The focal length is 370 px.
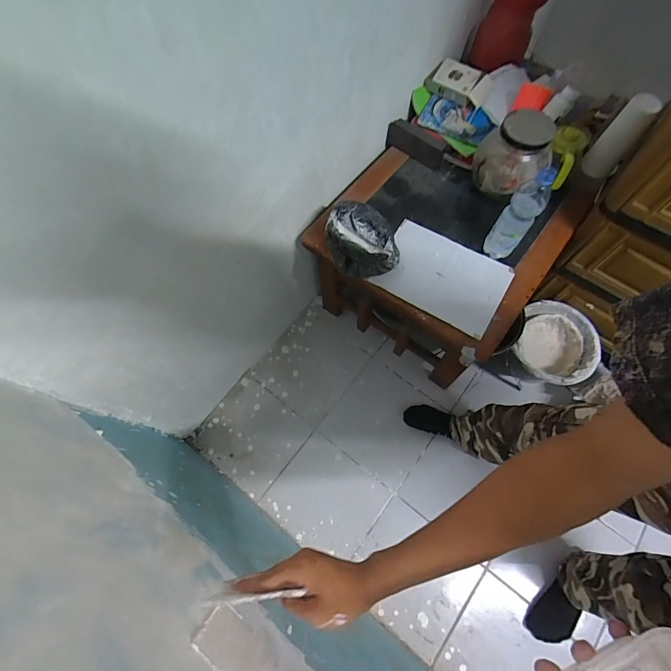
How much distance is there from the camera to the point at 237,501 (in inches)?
35.09

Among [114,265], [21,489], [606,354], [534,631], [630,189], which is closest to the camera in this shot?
[21,489]

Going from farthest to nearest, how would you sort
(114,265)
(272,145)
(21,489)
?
(272,145) > (114,265) > (21,489)

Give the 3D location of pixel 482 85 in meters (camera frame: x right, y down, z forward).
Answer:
(0.379, -0.646, 0.965)

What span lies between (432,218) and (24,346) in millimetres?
859

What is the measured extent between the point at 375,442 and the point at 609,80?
1.037 m

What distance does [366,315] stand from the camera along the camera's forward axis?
103.5 cm

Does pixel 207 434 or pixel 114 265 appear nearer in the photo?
pixel 114 265

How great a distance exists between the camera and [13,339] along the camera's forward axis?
1.591 ft

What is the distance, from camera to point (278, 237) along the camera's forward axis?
0.836 meters

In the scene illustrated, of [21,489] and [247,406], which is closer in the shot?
[21,489]

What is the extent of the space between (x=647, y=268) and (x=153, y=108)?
0.998 metres

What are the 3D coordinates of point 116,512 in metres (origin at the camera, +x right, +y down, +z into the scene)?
(-0.258, 0.209, 0.440)

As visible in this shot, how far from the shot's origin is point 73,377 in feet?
1.971

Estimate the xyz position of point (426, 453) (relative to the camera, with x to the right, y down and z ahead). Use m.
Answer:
(0.253, 0.329, 1.043)

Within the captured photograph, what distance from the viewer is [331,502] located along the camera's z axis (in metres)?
1.008

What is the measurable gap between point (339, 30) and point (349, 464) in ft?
3.113

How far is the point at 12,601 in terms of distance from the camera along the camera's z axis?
24.1 cm

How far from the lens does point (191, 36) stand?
435 millimetres

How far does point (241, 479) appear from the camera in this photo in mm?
1023

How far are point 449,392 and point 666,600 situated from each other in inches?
23.52

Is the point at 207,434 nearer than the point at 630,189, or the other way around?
the point at 630,189

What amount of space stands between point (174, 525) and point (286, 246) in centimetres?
60.8
